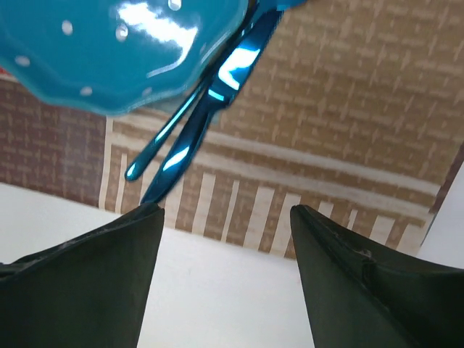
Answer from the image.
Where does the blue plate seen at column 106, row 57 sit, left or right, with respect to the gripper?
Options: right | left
left
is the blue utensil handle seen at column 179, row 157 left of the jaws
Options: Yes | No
Yes
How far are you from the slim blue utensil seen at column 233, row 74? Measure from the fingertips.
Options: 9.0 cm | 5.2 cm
9.0 cm
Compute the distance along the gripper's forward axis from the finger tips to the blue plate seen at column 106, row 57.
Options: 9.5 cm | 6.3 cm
9.5 cm
